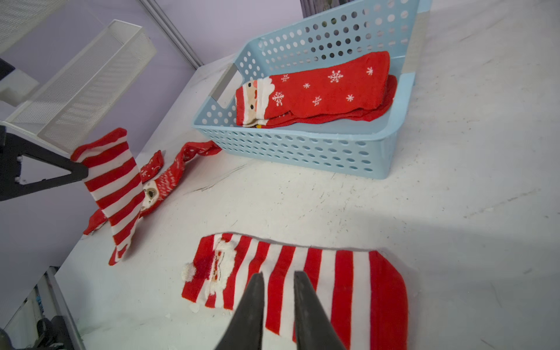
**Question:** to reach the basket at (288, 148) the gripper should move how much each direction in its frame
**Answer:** You'd move 12 mm to the right, 6 mm up and 160 mm forward.

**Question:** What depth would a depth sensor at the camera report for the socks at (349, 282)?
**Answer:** Around 176 mm.

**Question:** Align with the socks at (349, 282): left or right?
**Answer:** right

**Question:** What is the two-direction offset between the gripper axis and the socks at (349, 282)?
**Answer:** To line the gripper up with the socks at (349, 282) in its own frame, it should move 64 mm to the right and 74 mm down.

